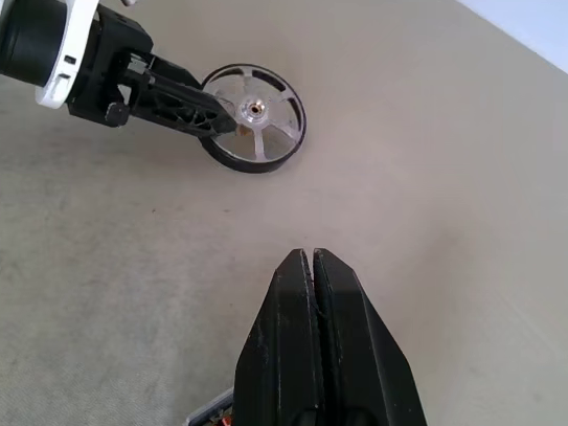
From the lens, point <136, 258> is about 0.230 metres away.
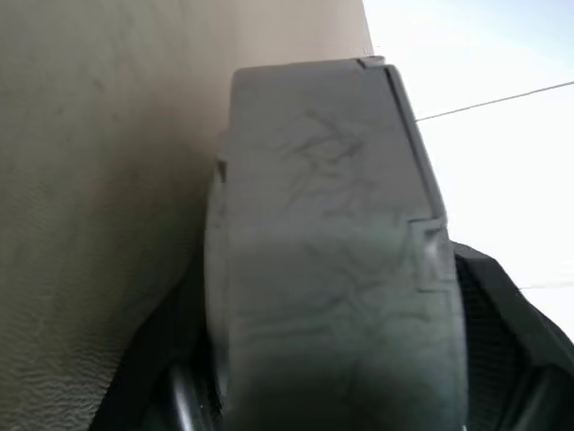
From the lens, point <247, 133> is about 0.071 metres away.
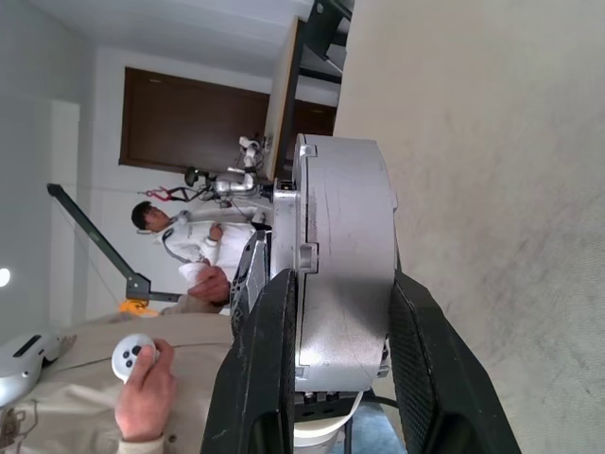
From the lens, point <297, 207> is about 0.101 metres away.
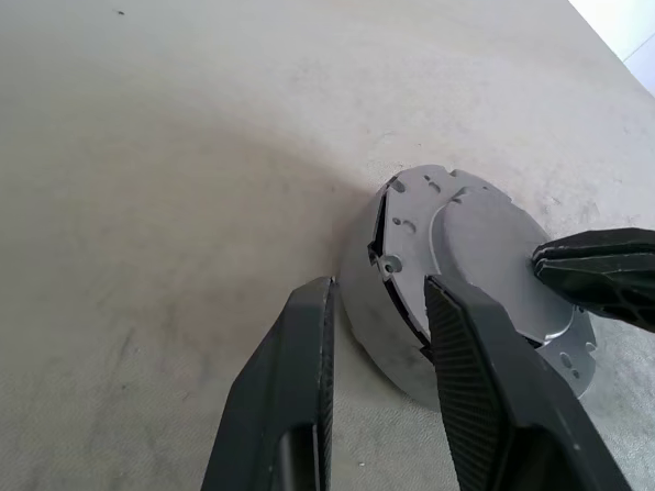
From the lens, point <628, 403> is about 0.206 metres away.
